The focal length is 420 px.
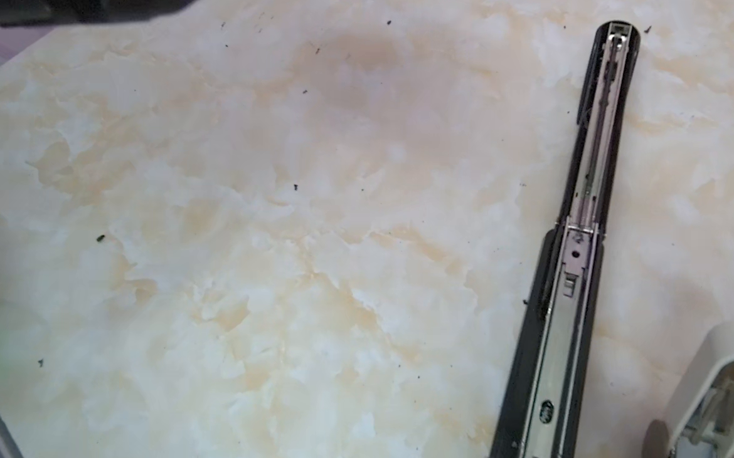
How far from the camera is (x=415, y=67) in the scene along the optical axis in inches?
12.14

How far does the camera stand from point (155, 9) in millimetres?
104

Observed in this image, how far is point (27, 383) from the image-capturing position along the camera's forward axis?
27.2 centimetres

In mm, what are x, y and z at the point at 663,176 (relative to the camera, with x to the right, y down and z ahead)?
(172, -29, 219)

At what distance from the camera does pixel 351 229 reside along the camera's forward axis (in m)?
0.260

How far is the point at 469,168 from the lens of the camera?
0.257 m

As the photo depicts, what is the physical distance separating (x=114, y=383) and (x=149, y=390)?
2.2 cm

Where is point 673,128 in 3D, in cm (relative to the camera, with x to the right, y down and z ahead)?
(18.8, -5.8, 23.0)

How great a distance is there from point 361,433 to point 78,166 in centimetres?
27.6

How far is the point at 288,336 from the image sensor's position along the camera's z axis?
241 millimetres

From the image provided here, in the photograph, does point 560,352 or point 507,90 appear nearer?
point 560,352

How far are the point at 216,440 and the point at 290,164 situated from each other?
158 mm

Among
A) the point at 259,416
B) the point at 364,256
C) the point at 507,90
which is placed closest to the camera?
the point at 259,416

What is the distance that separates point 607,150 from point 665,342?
9.8cm

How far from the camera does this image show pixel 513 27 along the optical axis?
0.992 ft

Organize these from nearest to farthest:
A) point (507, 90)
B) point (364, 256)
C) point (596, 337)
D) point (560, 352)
point (560, 352) < point (596, 337) < point (364, 256) < point (507, 90)

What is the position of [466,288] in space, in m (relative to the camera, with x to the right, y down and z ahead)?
(0.055, 0.031, 0.224)

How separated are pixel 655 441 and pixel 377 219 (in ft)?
0.582

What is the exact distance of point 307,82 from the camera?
328 millimetres

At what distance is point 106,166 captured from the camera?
1.112ft

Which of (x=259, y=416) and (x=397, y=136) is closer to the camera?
(x=259, y=416)

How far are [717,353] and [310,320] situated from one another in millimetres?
189
